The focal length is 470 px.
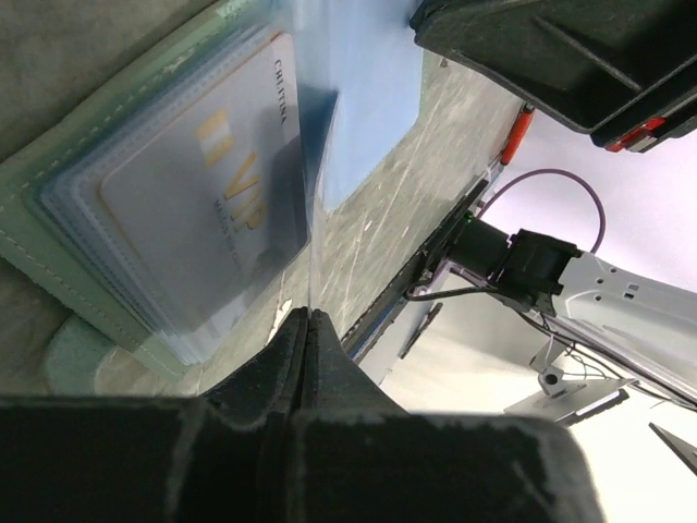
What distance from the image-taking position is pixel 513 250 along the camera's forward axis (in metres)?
0.557

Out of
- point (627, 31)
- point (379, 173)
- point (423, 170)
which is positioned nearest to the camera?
point (627, 31)

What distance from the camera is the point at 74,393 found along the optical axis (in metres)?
0.121

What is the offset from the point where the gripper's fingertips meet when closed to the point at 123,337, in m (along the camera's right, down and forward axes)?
(-0.046, 0.001, -0.031)

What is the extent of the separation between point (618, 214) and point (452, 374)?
768mm

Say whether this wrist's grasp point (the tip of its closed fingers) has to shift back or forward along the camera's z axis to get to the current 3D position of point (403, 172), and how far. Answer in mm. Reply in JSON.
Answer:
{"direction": "forward", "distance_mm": 135}

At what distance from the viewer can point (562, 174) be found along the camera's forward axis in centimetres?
77.7

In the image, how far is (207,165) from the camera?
10.1 centimetres

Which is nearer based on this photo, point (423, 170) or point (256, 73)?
point (256, 73)

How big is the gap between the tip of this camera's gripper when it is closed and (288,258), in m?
0.029

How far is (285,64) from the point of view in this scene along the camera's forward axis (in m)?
0.106

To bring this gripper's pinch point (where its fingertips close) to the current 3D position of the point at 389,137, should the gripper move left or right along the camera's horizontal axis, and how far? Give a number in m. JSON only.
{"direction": "right", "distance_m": 0.028}

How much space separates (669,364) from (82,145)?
102.5 centimetres

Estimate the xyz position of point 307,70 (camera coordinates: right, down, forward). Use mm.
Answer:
(-11, -50, 123)

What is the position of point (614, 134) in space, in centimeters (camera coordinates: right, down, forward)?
(9.9, -4.7, 17.8)

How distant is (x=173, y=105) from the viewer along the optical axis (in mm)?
86

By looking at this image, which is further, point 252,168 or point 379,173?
point 379,173

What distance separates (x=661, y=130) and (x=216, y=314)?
17.0 centimetres

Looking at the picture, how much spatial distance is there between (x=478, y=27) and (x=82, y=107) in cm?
12.3

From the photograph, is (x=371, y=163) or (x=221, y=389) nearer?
(x=221, y=389)

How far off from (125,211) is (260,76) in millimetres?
41

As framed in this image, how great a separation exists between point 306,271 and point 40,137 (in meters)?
0.157

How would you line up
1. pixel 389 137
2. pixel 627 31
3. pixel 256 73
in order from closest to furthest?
pixel 256 73 < pixel 627 31 < pixel 389 137

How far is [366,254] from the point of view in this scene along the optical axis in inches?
12.28

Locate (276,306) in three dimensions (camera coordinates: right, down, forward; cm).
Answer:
(-3.4, 2.1, 21.6)

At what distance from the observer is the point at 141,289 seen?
10.4 centimetres

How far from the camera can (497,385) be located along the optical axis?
4.484 feet
